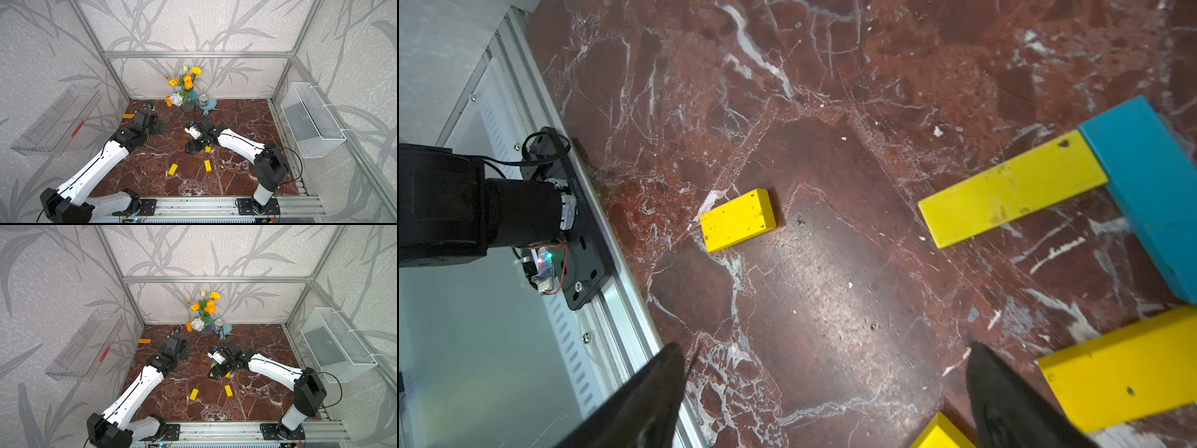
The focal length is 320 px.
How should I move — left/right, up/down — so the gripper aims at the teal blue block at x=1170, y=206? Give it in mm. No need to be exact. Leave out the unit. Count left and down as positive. [-163, -10]
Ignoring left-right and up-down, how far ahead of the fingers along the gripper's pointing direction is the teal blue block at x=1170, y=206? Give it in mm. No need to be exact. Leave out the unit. 66
